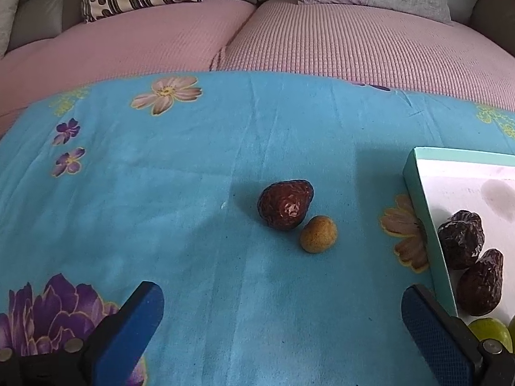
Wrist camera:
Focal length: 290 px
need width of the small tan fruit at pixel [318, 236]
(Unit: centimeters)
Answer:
2.6 centimeters, roughly.
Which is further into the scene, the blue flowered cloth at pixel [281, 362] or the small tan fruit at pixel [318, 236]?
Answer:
That would be the small tan fruit.
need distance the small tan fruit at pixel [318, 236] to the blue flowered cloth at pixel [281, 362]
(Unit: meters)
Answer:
About 0.081 meters apart.
